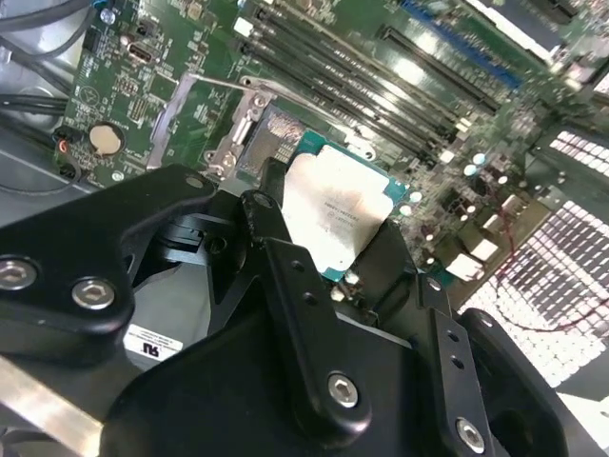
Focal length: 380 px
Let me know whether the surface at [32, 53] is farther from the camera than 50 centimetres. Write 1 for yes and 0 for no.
0
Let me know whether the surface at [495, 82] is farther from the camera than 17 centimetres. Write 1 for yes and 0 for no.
1
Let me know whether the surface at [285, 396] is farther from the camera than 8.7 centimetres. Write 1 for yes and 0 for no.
0
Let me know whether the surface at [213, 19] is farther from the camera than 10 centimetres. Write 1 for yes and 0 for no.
1
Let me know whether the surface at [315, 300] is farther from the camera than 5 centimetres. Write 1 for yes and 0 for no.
1
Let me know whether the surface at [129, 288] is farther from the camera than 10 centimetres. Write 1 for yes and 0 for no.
0
